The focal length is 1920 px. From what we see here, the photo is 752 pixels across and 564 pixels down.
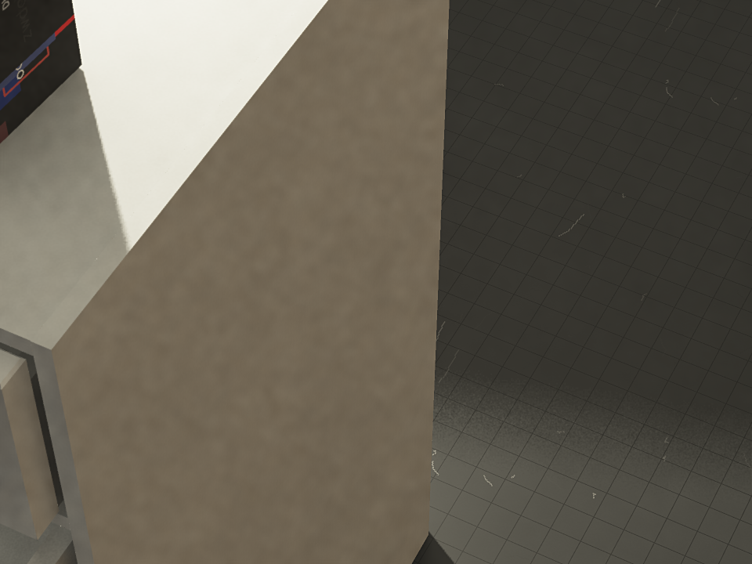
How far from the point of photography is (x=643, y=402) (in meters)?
1.062

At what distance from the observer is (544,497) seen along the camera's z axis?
40.17 inches

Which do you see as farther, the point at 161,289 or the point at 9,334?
the point at 161,289

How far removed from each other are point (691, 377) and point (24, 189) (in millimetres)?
588

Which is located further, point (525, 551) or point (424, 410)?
point (525, 551)

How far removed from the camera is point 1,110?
567 mm

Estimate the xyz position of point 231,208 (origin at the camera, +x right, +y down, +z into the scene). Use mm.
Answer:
(-46, -23, 604)

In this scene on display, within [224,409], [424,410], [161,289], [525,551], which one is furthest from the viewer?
[525,551]

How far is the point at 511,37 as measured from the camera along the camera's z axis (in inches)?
49.58

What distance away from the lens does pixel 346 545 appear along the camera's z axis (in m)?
0.866

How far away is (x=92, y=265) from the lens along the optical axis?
0.542 m

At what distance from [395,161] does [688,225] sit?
449 millimetres

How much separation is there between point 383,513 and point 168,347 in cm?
32.9

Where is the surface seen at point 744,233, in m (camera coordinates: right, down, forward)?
(0.220, -0.029, 1.146)

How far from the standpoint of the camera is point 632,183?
3.847ft

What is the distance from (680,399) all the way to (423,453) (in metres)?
0.195

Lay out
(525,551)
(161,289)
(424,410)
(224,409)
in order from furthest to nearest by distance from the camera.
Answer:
(525,551) → (424,410) → (224,409) → (161,289)

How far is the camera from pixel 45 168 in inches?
22.37

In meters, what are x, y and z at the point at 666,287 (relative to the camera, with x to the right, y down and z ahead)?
(0.169, 0.003, 1.117)

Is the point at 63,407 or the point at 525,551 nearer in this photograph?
the point at 63,407

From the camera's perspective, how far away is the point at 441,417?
105.5cm

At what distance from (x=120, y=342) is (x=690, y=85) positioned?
73.7 cm

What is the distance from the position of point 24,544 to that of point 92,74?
0.184m
